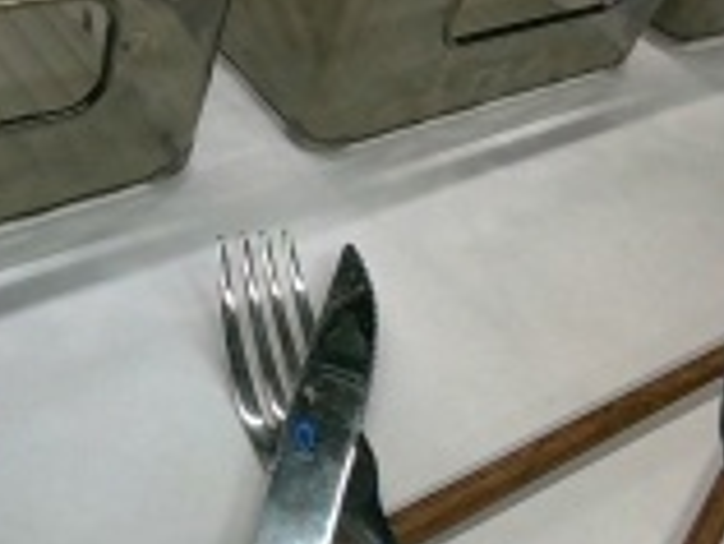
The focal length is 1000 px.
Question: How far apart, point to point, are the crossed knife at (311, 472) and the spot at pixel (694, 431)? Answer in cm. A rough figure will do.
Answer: 10

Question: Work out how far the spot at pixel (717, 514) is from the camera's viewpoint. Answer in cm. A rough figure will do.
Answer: 23

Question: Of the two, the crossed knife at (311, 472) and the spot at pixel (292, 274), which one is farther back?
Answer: spot at pixel (292, 274)

